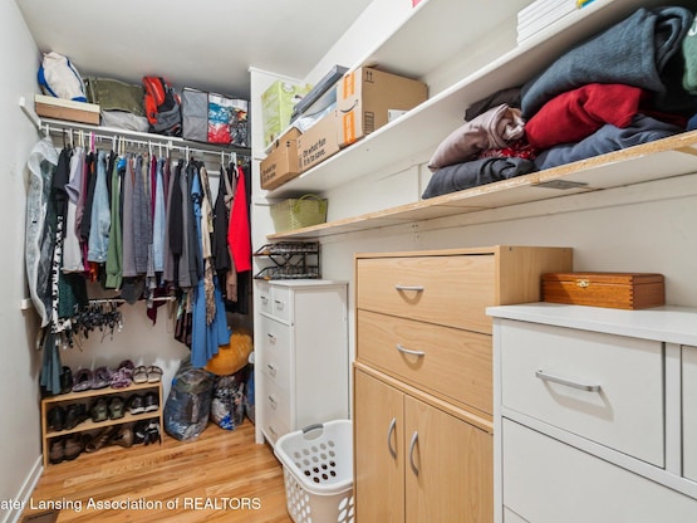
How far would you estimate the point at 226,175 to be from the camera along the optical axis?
2.41 metres

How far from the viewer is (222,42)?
1.97 meters

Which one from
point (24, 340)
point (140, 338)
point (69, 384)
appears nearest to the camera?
point (24, 340)

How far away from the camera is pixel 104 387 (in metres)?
2.18

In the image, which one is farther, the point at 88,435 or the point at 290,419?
the point at 88,435

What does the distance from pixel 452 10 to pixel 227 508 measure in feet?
7.42

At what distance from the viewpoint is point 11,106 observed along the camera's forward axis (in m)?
1.60

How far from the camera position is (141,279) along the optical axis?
2157 mm

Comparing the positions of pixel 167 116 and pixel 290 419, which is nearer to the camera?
pixel 290 419

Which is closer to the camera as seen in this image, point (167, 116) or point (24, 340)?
point (24, 340)

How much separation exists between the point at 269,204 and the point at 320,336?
3.41ft

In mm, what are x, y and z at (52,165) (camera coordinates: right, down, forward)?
(-1777, -575, 1907)

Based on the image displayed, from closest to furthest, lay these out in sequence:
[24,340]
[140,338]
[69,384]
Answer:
[24,340], [69,384], [140,338]

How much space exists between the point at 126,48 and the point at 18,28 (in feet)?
1.61

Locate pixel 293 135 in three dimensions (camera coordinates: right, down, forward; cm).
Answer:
(-31, -69, 179)

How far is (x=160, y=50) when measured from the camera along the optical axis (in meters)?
2.03

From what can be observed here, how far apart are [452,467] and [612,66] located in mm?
980

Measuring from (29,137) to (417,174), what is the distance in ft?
7.21

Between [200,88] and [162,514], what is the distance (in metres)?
2.76

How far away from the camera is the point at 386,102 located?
1.29 metres

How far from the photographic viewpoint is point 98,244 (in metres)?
1.95

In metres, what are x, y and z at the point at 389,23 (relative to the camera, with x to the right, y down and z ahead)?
(0.20, -1.15, 1.58)

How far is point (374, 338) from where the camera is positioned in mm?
1212
